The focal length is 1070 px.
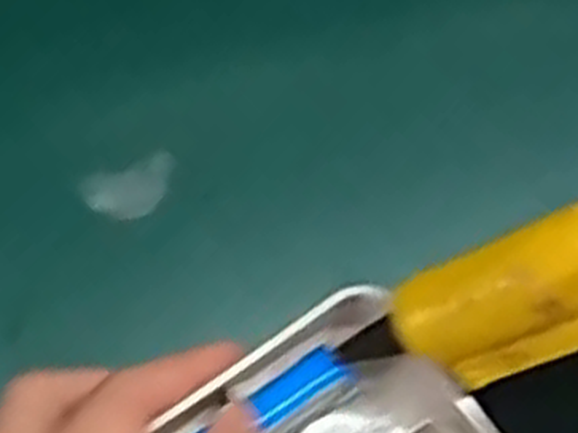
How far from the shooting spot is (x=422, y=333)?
1.117 ft

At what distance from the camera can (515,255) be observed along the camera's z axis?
0.330m

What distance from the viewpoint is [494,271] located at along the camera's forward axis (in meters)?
0.331

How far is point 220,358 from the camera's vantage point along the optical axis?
1.175 feet

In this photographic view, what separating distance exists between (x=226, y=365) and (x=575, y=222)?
0.394ft

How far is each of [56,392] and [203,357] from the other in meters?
0.050

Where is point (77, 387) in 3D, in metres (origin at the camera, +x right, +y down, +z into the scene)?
(-0.070, 0.057, 0.353)

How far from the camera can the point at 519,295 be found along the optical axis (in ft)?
1.068

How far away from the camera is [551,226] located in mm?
329

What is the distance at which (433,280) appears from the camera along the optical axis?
34.2cm

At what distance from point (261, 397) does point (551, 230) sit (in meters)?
0.112

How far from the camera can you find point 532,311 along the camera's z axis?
32.4 cm

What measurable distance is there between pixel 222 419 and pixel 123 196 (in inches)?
4.00

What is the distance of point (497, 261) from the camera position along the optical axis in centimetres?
33.2

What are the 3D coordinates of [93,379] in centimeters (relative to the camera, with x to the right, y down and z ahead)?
(-6.5, 5.4, 35.5)

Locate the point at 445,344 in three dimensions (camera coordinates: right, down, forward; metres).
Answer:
(0.048, 0.039, 0.339)
